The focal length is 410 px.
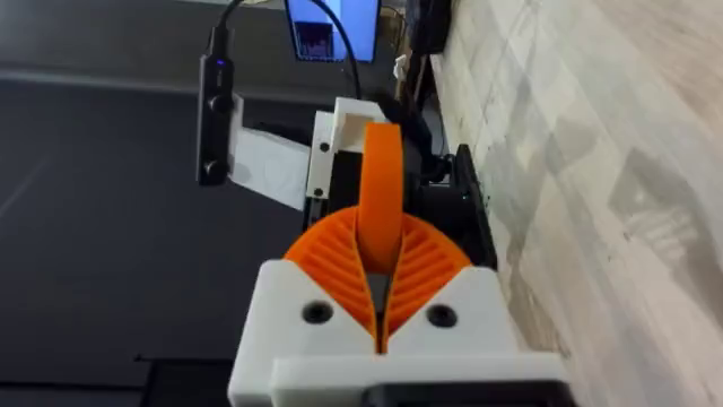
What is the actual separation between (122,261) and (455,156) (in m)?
2.488

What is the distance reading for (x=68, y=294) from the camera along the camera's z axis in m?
2.307

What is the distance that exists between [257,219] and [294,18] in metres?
1.424

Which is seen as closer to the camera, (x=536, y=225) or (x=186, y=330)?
(x=536, y=225)

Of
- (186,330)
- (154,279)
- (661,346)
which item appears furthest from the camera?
(154,279)

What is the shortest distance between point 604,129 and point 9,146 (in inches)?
152.99

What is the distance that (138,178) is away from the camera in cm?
287.8

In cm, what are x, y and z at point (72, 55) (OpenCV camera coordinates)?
(-235.6, -113.2, 330.6)

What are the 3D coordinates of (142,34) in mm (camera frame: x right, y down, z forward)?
(-1708, -1241, 3149)

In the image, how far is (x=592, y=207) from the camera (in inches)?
10.84

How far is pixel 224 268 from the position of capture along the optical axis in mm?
2452

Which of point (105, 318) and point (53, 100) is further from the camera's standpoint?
point (53, 100)

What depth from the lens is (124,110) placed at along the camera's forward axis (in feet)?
10.869

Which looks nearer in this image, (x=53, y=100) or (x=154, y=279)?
(x=154, y=279)

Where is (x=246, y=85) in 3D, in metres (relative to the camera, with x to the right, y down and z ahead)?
(-0.994, -0.926, 3.426)

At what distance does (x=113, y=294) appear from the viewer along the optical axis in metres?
2.317

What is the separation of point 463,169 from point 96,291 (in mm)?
2499

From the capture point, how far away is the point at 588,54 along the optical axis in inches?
11.51

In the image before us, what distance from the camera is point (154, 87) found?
11.312 feet

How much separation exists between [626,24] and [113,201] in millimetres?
3091

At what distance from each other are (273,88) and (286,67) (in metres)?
0.255

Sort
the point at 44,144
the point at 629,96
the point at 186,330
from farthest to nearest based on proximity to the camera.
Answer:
the point at 44,144 > the point at 186,330 > the point at 629,96

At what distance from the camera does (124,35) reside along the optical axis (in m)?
3.164
